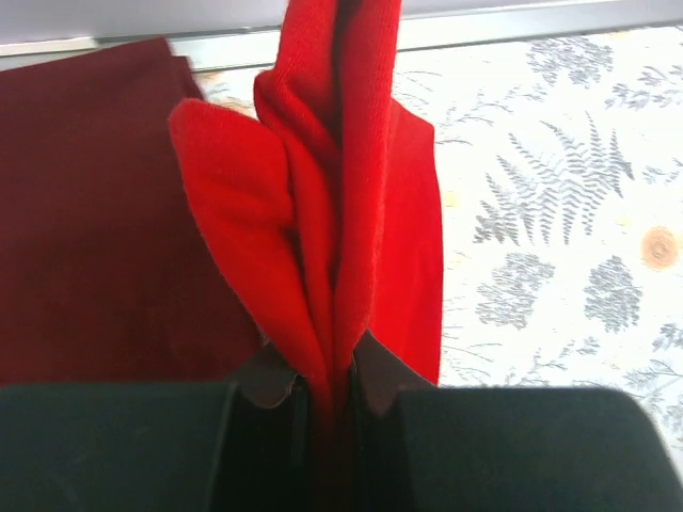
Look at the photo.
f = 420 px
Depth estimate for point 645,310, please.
340 mm.
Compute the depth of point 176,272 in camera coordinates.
246 mm.
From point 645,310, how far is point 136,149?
399 mm.
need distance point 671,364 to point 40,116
493 mm.
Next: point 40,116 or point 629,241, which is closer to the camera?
Point 40,116.
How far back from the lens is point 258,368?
85 mm.
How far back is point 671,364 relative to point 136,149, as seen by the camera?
100 mm.
